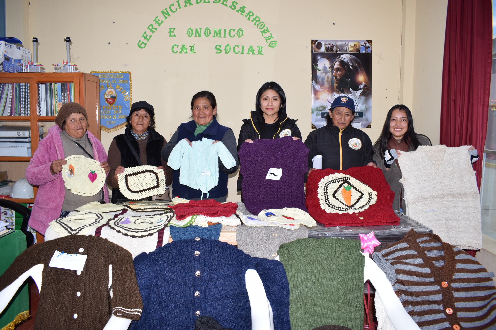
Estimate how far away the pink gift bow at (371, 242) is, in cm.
173.5
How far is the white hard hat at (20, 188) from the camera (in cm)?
316.4
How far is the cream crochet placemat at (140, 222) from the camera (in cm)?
179.8
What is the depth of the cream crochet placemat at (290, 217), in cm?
195.1
